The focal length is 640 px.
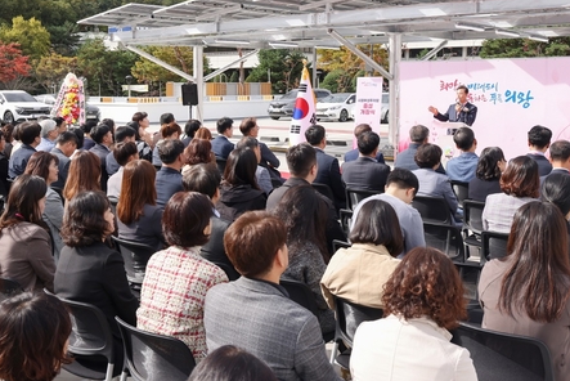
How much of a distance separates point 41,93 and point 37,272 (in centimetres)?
4651

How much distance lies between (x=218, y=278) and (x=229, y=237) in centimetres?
39

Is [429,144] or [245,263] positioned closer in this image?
[245,263]

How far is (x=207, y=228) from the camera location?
3152 mm

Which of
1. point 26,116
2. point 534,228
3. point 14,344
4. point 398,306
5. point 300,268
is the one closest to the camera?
point 14,344

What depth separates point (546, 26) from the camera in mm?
12452

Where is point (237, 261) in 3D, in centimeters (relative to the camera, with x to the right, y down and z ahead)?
(-19, 28, 253)

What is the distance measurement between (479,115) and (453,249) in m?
6.48

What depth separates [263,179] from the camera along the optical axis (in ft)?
20.1

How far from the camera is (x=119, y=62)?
4442cm

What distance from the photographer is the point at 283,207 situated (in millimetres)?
3645

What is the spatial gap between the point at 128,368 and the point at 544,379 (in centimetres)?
183

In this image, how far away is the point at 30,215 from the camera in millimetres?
3687

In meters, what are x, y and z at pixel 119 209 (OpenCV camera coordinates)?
(-1.11, 0.13, 4.22)

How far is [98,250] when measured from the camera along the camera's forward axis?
10.5 feet

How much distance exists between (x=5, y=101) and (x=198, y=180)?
22.8m

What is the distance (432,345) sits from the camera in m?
2.21

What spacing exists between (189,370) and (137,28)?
12.7m

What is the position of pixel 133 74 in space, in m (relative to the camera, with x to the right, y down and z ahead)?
(-10.59, -8.12, 43.49)

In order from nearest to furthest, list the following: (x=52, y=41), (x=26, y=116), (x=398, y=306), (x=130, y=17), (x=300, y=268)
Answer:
(x=398, y=306) → (x=300, y=268) → (x=130, y=17) → (x=26, y=116) → (x=52, y=41)

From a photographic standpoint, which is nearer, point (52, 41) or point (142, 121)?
point (142, 121)

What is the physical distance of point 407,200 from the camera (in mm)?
4625
